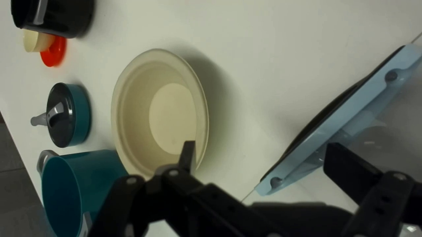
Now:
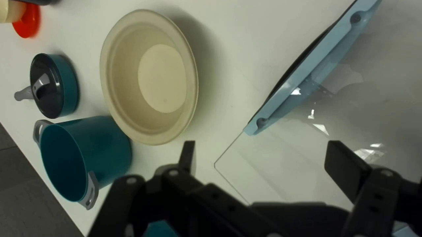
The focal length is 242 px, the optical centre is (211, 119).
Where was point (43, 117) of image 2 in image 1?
[52, 145]
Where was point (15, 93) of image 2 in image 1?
[32, 118]
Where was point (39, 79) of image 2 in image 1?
[55, 107]
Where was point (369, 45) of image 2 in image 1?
[405, 104]
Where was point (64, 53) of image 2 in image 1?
[82, 83]
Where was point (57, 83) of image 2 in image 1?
[70, 113]
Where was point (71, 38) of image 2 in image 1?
[91, 70]
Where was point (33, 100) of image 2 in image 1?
[46, 127]
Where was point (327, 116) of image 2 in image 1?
hidden
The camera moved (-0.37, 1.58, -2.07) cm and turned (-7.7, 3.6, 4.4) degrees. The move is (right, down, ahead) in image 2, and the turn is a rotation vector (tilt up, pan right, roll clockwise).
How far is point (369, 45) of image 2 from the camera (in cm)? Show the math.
In image 1: (405, 104)
Lens distortion: small
Without the rotation = (405, 104) rotated by (7.7, -3.6, -4.4) degrees = (382, 58)
Shift in x = 382 - 369 = 13 px
Pixels from centre = 382 - 211 = 171 px
Depth = (focal length × move right - pixels from centre × move ahead) / shift = (242 × (-0.37) - 171 × (-2.07)) / 13 = (-89.54 - (-353.97)) / 13 = 264.43 / 13 = 20.3 cm
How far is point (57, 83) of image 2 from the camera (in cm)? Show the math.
In image 1: (70, 113)
Lens distortion: small
Without the rotation = (70, 113) rotated by (7.7, -3.6, -4.4) degrees = (46, 91)
Shift in x = 46 - 57 = -11 px
Pixels from centre = 46 - 211 = -165 px
Depth = (focal length × move right - pixels from centre × move ahead) / shift = (242 × (-0.37) - (-165) × (-2.07)) / (-11) = (-89.54 - 341.55) / (-11) = -431.09 / (-11) = 39.2 cm
